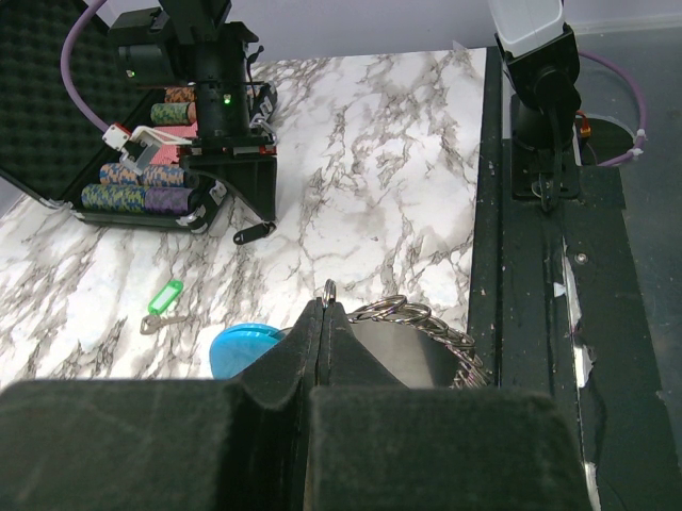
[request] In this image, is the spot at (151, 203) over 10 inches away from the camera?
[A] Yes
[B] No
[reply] [A] Yes
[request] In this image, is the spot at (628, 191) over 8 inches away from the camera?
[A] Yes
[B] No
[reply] [A] Yes
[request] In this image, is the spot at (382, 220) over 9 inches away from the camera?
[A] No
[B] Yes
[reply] [B] Yes
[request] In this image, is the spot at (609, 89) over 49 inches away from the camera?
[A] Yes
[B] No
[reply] [B] No
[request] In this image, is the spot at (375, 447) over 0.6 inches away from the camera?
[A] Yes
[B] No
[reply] [A] Yes
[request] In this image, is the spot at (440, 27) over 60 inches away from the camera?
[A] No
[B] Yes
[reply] [A] No
